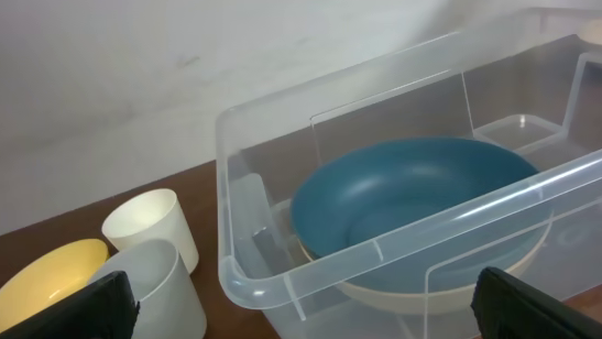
Quick one: depth of the surface at [583, 280]? Tell me briefly. Roughly 245 millimeters from the viewpoint.
Locate any container and estimate the distance from the camera (millimetres). [451, 222], 161 millimeters
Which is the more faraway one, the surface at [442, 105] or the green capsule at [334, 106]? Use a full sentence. I don't see the green capsule anywhere in the frame.
Please tell me the depth of the surface at [365, 93] as seen from the camera. Tell me briefly. It's roughly 403 millimeters from the lens.
